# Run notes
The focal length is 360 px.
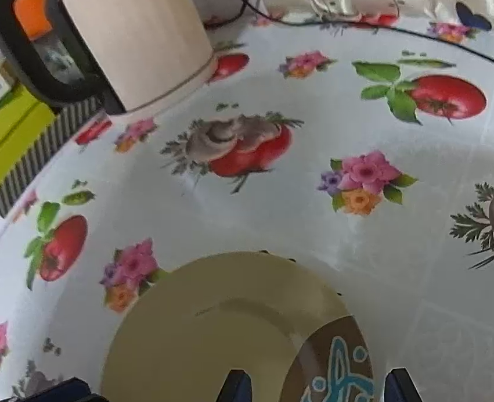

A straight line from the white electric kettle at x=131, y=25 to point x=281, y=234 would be 25 centimeters long.
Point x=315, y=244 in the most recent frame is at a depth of 20 centimeters.
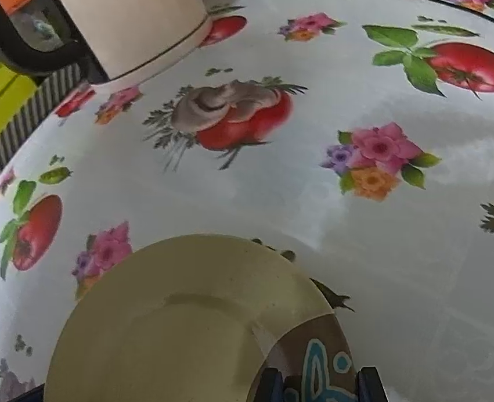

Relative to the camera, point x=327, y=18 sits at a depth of 29 centimeters.
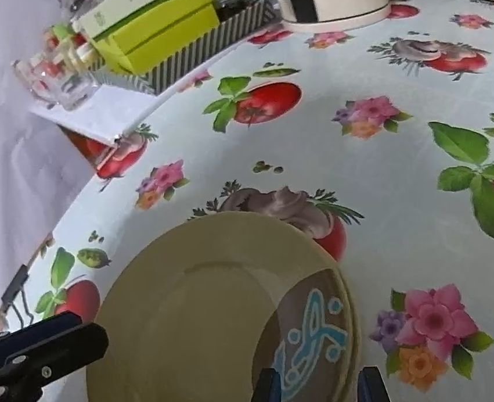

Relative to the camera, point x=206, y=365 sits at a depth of 16 centimeters.
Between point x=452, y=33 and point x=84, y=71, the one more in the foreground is point x=452, y=33.
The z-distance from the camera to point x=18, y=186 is 95 centimeters.
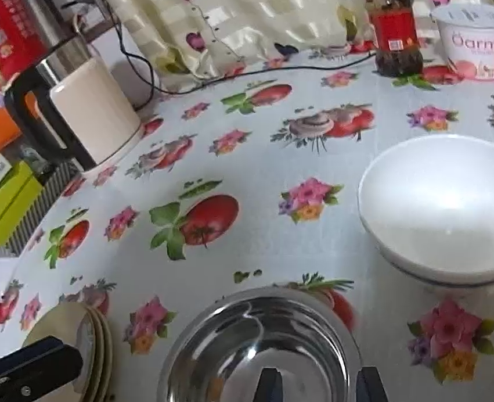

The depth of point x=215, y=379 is 22 centimeters.
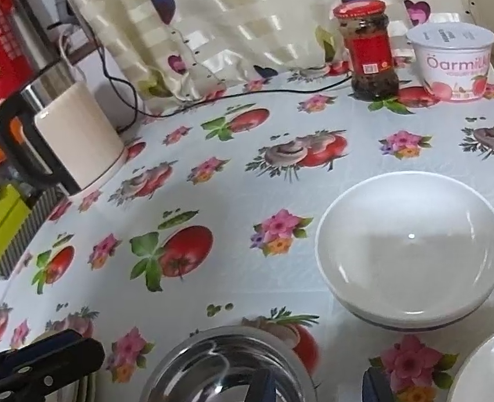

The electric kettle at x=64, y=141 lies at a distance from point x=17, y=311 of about 27 centimeters.
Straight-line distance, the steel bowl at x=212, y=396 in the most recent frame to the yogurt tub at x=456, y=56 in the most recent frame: 43 centimeters.
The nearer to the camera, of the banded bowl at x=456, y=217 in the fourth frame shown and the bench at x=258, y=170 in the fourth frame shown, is the banded bowl.
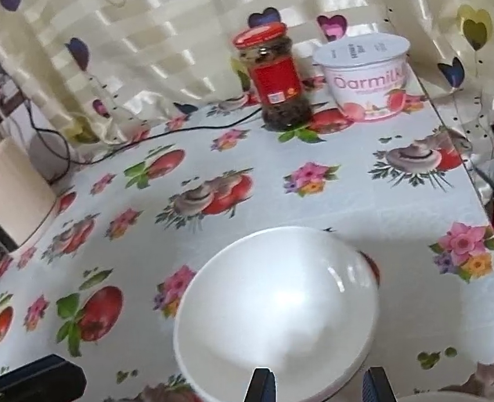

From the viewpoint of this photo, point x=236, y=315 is 21 centimeters away.
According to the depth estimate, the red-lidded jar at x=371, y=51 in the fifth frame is 40 centimeters from the camera.
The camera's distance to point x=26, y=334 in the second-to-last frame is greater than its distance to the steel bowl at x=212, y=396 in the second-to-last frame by 17 centimeters.
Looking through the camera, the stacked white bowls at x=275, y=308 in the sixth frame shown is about 21 centimeters away.
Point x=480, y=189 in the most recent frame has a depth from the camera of 51 centimeters.
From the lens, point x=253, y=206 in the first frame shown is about 24 centimeters away.
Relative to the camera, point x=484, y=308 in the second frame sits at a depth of 12 centimeters.
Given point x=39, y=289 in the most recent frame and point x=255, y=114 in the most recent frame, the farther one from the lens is point x=255, y=114 in the most recent frame.
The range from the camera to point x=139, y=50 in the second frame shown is 30 centimeters.
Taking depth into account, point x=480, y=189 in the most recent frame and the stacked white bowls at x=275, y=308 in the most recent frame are 48 centimeters apart.
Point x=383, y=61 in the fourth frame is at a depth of 43 centimeters.
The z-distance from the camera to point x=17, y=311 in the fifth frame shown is 45 centimeters.
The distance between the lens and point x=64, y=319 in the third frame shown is 17 centimeters.
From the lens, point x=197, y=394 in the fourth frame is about 21 centimeters away.
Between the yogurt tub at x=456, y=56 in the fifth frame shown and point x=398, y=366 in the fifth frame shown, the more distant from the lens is the yogurt tub at x=456, y=56 in the fifth frame shown.
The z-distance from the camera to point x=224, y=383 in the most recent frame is 16 centimeters.
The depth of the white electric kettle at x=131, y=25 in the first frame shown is 30 centimeters.
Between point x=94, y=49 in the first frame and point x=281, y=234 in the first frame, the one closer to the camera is point x=281, y=234 in the first frame.
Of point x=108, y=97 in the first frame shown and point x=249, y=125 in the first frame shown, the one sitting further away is point x=108, y=97 in the first frame shown.
